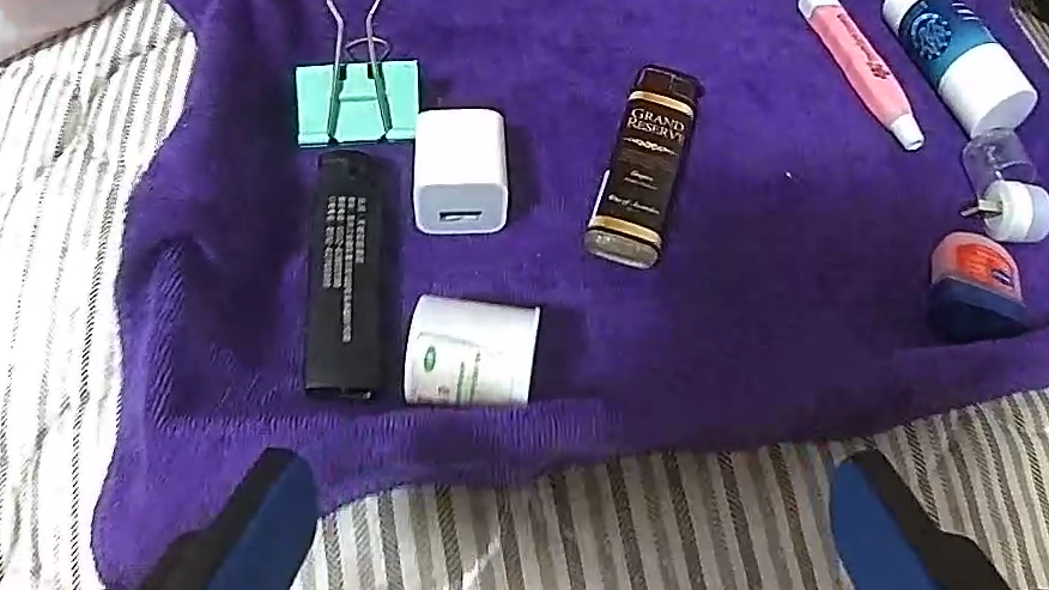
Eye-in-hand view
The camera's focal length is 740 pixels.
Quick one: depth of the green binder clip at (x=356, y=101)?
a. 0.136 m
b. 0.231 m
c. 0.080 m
b. 0.231 m
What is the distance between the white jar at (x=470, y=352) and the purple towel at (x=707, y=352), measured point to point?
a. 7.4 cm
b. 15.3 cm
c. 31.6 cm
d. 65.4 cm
a. 7.4 cm
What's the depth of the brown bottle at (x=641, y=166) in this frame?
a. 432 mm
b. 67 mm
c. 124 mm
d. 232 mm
d. 232 mm
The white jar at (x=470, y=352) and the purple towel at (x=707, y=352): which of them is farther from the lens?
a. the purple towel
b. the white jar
a. the purple towel
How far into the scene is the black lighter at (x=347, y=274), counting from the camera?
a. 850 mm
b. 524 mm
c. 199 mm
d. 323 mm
c. 199 mm
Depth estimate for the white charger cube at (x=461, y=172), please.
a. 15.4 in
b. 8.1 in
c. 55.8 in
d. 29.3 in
b. 8.1 in
